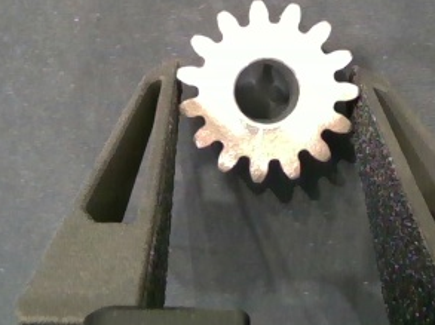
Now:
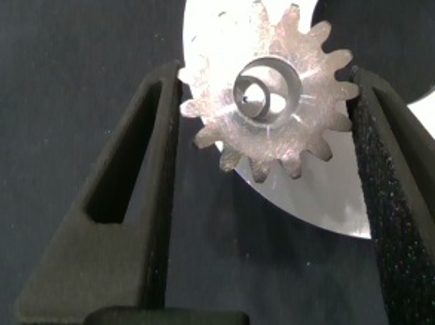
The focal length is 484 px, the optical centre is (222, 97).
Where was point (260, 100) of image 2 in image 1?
moved
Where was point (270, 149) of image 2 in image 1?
moved
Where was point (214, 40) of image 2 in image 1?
moved
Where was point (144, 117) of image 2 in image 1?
on the gripper
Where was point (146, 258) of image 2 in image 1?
on the gripper
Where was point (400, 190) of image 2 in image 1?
on the gripper
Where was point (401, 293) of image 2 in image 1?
on the gripper
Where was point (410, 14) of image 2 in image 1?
out of view
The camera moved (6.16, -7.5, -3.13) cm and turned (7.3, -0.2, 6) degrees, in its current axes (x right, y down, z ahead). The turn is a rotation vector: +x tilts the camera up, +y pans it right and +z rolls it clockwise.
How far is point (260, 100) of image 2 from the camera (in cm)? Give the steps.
In image 1: it moved, so can't triangulate
Depth by eye ≈ 11.0 cm
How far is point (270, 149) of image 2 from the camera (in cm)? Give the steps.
In image 1: it moved, so can't triangulate
Depth by eye ≈ 10.7 cm
